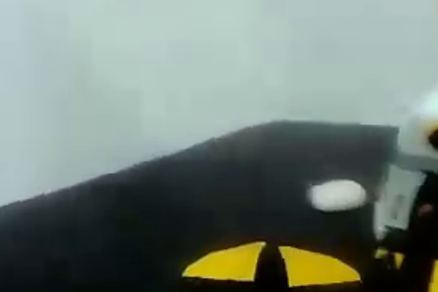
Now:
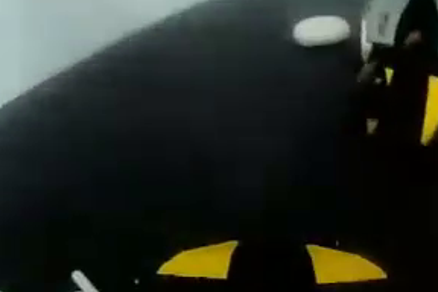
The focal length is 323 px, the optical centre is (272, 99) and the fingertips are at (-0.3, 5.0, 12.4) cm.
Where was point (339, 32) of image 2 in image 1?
[354, 198]
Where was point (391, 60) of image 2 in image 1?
[402, 244]
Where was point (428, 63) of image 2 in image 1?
[435, 248]
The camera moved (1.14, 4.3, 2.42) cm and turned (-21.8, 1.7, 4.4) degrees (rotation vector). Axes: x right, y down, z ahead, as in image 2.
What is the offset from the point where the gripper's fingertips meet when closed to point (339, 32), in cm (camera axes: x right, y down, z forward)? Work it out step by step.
In image 1: (354, 198)
Lens distortion: too large to triangulate
Depth ≈ 34.2 cm
Right of the camera ≈ 7.4 cm
Down from the camera ≈ -7.3 cm
Offset = (right, down, depth) − fingertips = (7.4, -7.3, 34.2) − (-0.3, 5.0, 12.4) = (7.7, -12.3, 21.8) cm
If I closed now, would that point be between the fingertips? no
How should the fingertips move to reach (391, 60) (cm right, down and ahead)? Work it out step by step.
In image 1: (402, 244)
Lens distortion: too large to triangulate
Depth ≈ 21.7 cm
Right of the camera ≈ 8.5 cm
Down from the camera ≈ -2.8 cm
Offset = (right, down, depth) − fingertips = (8.5, -2.8, 21.7) − (-0.3, 5.0, 12.4) = (8.8, -7.8, 9.3) cm
If I closed now, would that point be between the fingertips? no
